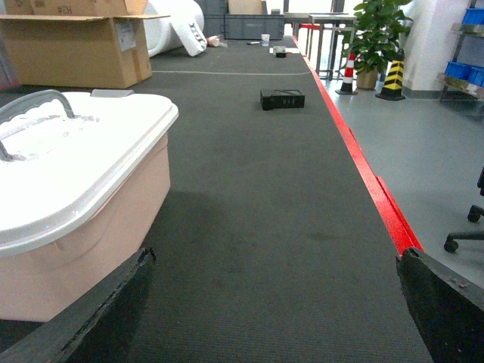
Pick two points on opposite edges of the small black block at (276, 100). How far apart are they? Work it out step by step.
True size ≈ 14.4 cm
Endpoints: (260, 100), (304, 100)
Size in the image = 304 - 260 = 44 px
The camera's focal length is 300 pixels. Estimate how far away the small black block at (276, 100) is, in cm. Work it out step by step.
Distance from the camera = focal length × true size / size in the image = 300 × 14.4 / 44 = 98.2 cm
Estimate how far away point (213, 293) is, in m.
0.353
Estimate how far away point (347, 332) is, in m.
0.311
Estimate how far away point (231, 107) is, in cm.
99.0
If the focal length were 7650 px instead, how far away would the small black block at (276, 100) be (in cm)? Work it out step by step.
Distance from the camera = focal length × true size / size in the image = 7650 × 14.4 / 44 = 2503.6 cm
